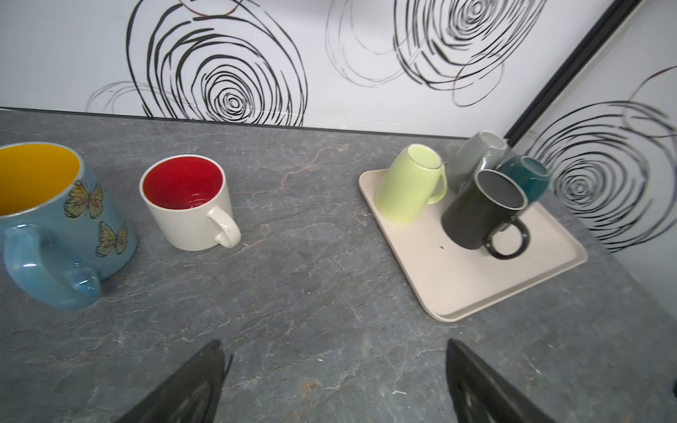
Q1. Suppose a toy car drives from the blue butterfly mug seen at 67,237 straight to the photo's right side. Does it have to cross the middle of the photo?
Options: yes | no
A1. yes

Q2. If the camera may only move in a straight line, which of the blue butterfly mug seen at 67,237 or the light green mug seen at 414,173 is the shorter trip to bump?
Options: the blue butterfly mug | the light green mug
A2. the blue butterfly mug

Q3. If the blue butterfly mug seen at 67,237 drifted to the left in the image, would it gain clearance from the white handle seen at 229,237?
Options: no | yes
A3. yes

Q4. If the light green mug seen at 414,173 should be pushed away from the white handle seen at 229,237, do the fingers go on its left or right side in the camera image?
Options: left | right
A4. left

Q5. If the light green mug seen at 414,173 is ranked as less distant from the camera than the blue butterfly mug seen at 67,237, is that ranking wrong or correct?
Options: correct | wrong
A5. wrong

